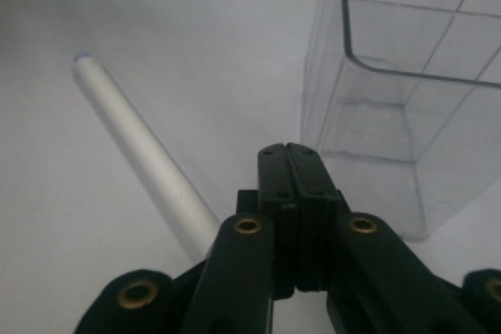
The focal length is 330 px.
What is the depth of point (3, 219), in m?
0.137
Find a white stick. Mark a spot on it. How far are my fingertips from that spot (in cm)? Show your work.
Where the fingertips would meet: at (275, 175), depth ≈ 11.2 cm
White stick: at (189, 212), depth ≈ 13.1 cm
Ahead = object depth - fingertip depth = 13.1 - 11.2 = 1.9 cm
Right of the fingertips ≈ -3.2 cm
Down from the fingertips ≈ 1.6 cm
Distance = √(ahead² + right² + down²) = √(1.9² + (-3.2)² + 1.6²) = 4.1 cm
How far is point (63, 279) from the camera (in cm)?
12.5
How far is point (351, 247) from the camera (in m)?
0.063
